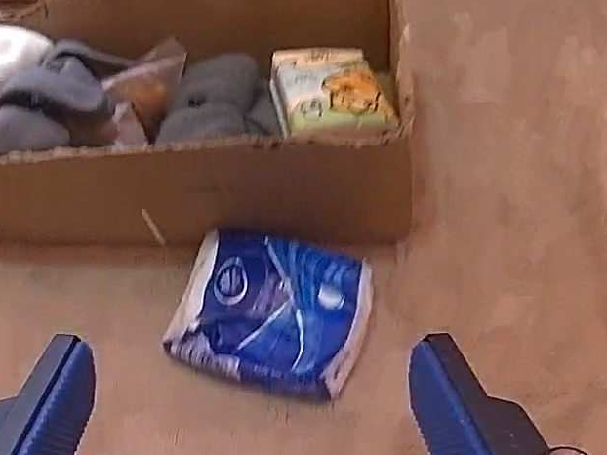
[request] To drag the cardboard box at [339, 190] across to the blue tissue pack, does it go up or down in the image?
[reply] Down.
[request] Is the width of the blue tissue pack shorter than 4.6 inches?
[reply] Yes.
